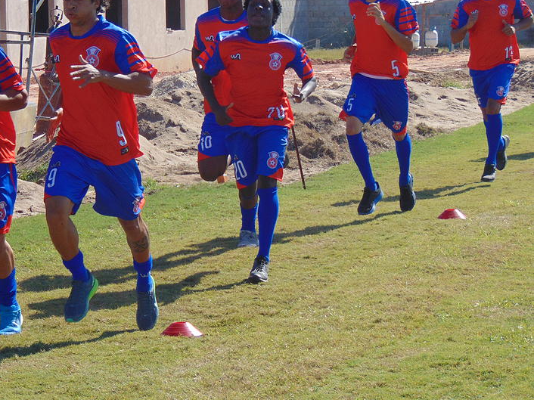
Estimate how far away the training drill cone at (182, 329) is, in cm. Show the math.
Edges: (162, 332), (203, 334)
Real span ≈ 19.3 cm
Span in pixels = √((203 - 162)² + (334 - 332)²) = 41 px
Focal length ≈ 2290 px
Depth = focal length × real span / span in pixels = 2290 × 19.3 / 41 = 1078.0 cm
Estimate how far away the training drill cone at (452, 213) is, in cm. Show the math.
Edges: (438, 217), (466, 216)
Real span ≈ 19.4 cm
Span in pixels = √((466 - 438)² + (217 - 216)²) = 28 px
Depth = focal length × real span / span in pixels = 2290 × 19.4 / 28 = 1586.6 cm
